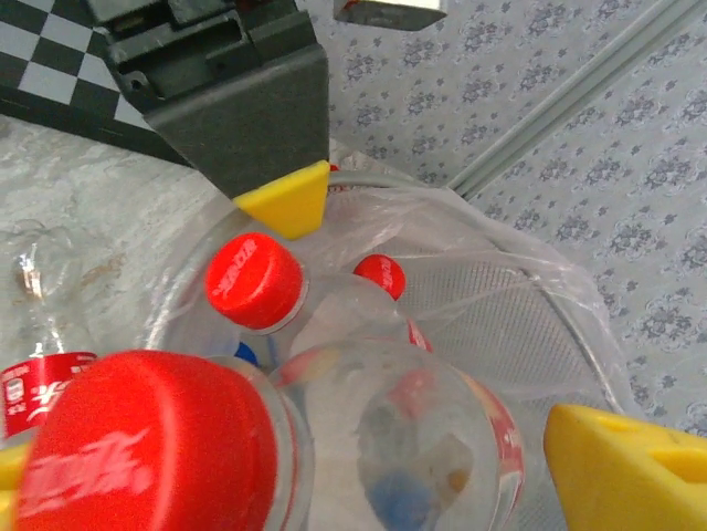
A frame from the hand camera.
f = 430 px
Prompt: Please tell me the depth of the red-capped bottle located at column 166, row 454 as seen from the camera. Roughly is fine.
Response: I'd estimate 5 centimeters.

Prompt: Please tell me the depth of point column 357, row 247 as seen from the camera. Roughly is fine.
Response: I'd estimate 22 centimeters.

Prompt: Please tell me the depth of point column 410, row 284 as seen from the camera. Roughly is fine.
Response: I'd estimate 27 centimeters.

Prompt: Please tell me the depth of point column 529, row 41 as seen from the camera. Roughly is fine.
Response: I'd estimate 60 centimeters.

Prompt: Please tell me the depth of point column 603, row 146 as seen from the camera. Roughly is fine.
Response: I'd estimate 60 centimeters.

